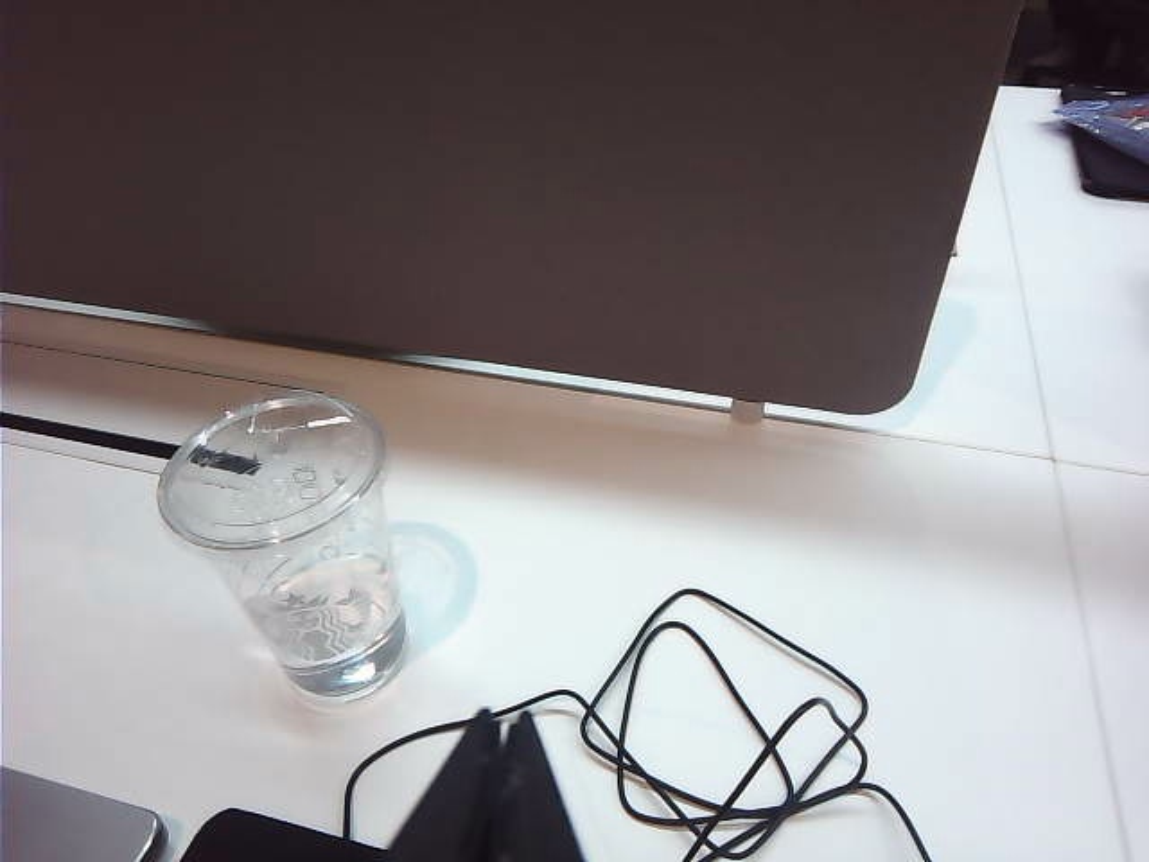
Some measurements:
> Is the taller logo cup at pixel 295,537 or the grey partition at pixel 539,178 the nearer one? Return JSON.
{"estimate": "taller logo cup"}
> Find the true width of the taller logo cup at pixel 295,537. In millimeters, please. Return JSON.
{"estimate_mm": 79}
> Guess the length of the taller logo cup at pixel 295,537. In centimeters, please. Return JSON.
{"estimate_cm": 15.3}
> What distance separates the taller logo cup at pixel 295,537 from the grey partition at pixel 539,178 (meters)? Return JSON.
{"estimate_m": 0.254}
